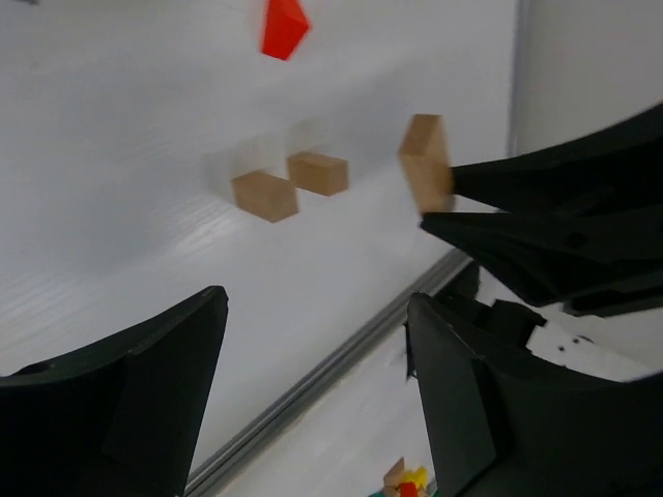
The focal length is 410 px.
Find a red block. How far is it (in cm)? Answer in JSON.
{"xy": [286, 23], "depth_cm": 28.3}
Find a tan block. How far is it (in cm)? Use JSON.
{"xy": [265, 196], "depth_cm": 28.7}
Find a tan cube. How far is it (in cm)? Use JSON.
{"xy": [422, 152], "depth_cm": 18.1}
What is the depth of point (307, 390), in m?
0.464
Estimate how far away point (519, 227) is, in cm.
18.7
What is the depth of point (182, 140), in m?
0.280
